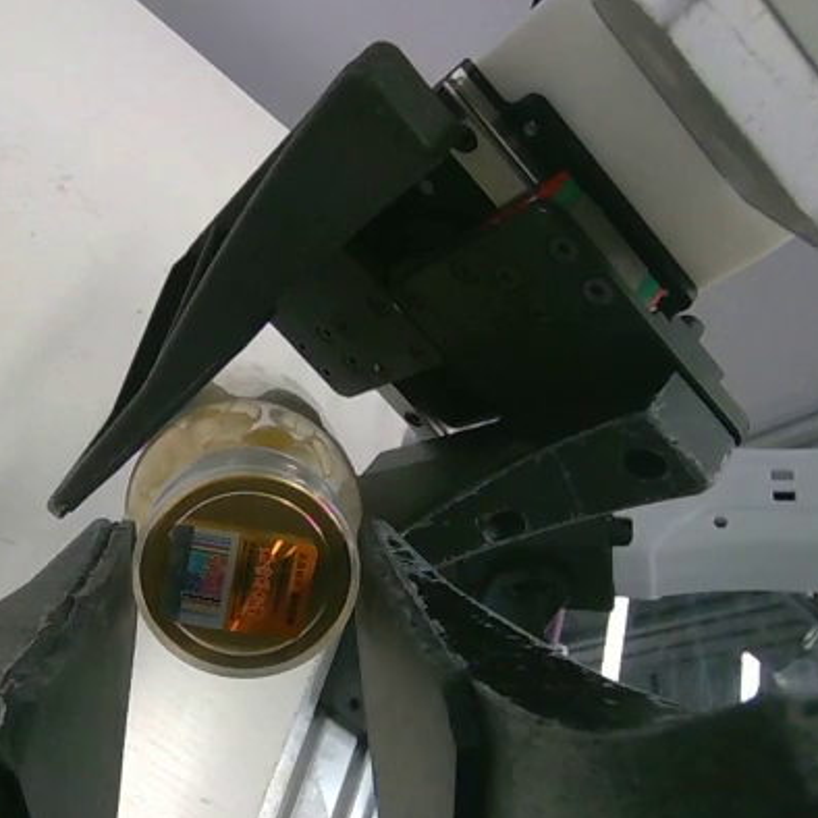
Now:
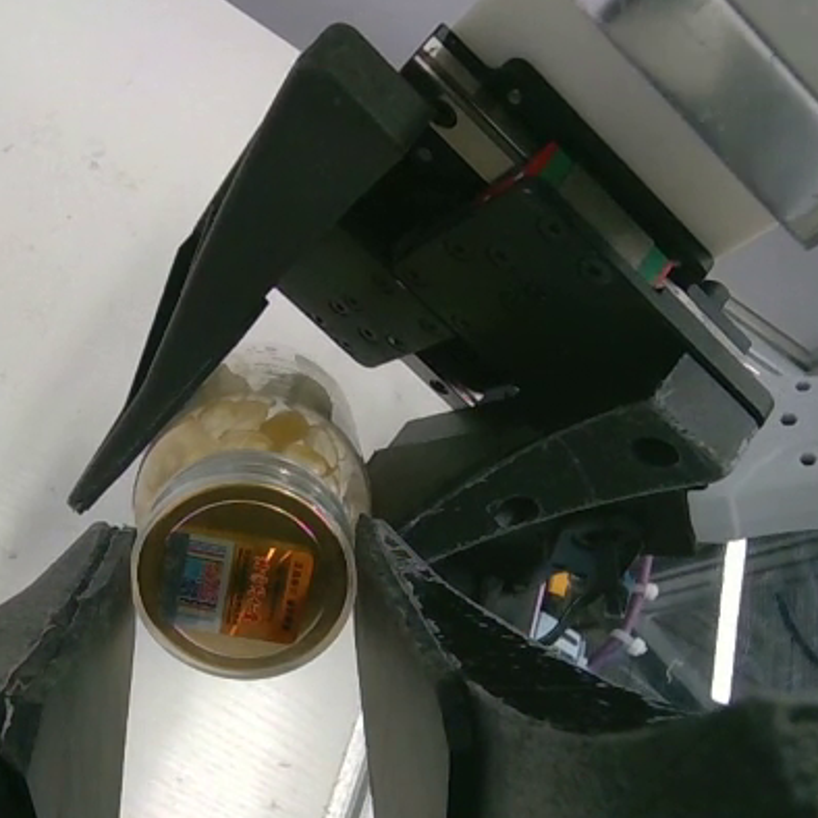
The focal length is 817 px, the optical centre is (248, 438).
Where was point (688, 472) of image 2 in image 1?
[674, 483]
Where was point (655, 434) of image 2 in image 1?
[646, 446]
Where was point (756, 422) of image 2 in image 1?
[727, 442]
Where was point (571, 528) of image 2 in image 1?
[505, 575]
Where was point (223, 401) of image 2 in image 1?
moved
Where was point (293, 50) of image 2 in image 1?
[260, 108]
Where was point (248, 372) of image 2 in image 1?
moved
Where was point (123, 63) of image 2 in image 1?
[98, 95]
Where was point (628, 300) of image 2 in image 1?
[623, 318]
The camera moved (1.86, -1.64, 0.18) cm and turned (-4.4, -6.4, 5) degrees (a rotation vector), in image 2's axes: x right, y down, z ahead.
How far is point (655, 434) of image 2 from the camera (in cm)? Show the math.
In image 1: (646, 446)
Lens distortion: small
Corrected for the turn = (646, 446) rotated by (4.4, 6.4, -5) degrees = (764, 340)
Shift in x = 764 - 655 = 109 px
Pixels from centre = 764 - 248 = 516 px
Depth = (focal length * move right - pixels from centre * move ahead) / shift = (817 * 1.86 - 516 * 0.18) / 109 = (1519.62 - 92.88) / 109 = 1426.74 / 109 = 13.1 cm
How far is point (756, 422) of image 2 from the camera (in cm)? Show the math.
In image 1: (727, 442)
Lens distortion: small
Corrected for the turn = (727, 442) rotated by (4.4, 6.4, -5) degrees = (857, 328)
Shift in x = 857 - 756 = 101 px
Pixels from centre = 857 - 248 = 609 px
Depth = (focal length * move right - pixels from centre * move ahead) / shift = (817 * 1.86 - 609 * 0.18) / 101 = (1519.62 - 109.62) / 101 = 1410 / 101 = 14.0 cm
